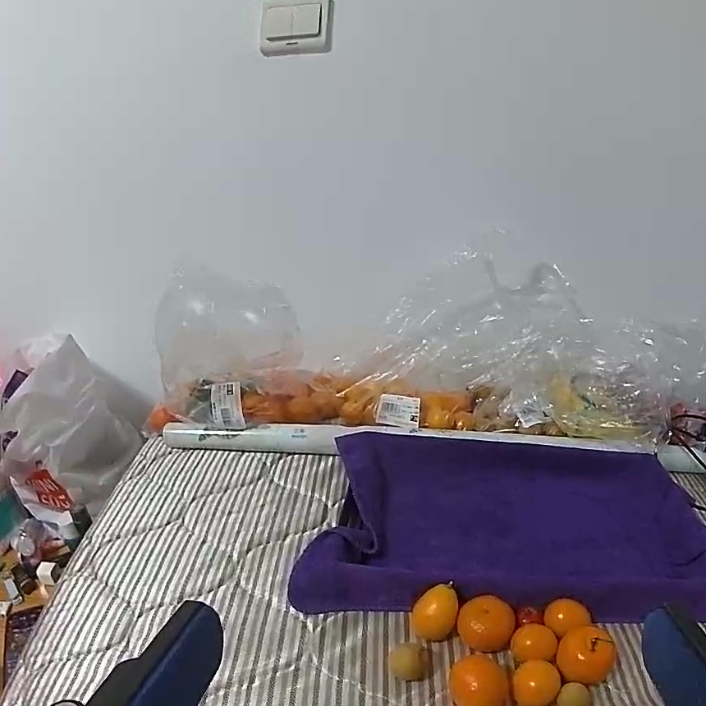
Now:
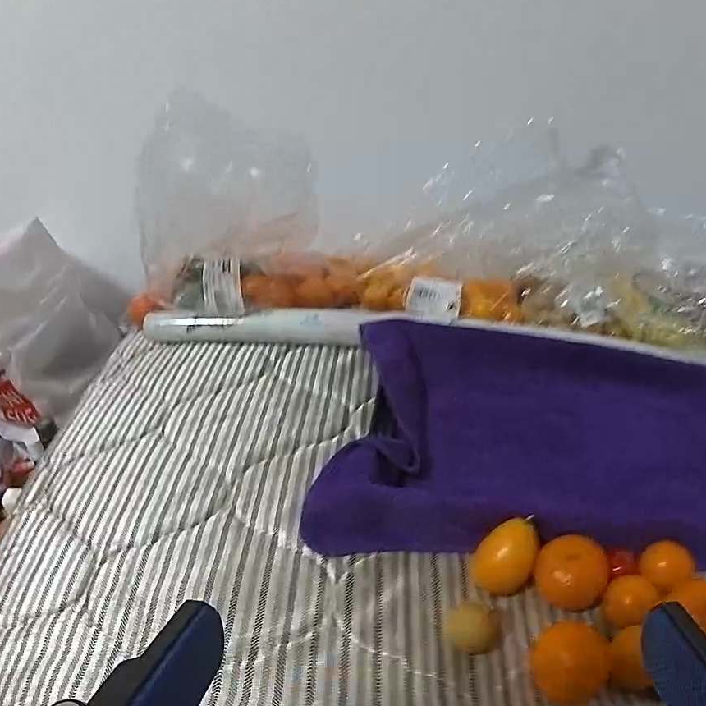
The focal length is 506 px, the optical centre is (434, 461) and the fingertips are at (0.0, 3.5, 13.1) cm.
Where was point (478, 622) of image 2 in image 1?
[411, 658]
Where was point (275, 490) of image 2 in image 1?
[270, 567]
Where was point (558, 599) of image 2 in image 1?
[475, 643]
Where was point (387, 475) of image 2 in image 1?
[353, 556]
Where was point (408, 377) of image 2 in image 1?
[373, 480]
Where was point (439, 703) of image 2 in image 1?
out of view
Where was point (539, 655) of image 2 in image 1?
[455, 680]
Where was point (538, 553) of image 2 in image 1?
[459, 609]
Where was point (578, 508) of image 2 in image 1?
[508, 575]
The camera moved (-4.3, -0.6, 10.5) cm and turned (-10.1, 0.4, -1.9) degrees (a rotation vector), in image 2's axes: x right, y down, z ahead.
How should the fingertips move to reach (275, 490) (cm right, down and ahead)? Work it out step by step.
In image 1: (270, 567)
Lens distortion: too large to triangulate
Depth ≈ 31.5 cm
Right of the camera ≈ -10.2 cm
Down from the camera ≈ 1.9 cm
From the fingertips = (right, down, depth) - fingertips = (-10.2, 1.9, 31.5) - (0.0, 3.5, 13.1) = (-10.2, -1.6, 18.4) cm
Would the fingertips close on that exact spot? no
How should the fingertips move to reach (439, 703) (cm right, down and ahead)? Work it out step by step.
In image 1: out of view, so can't triangulate
Depth ≈ 22.2 cm
Right of the camera ≈ 0.3 cm
Down from the camera ≈ 11.5 cm
From the fingertips = (right, down, depth) - fingertips = (0.3, 11.5, 22.2) - (0.0, 3.5, 13.1) = (0.3, 8.0, 9.1) cm
Would the fingertips close on that exact spot? no
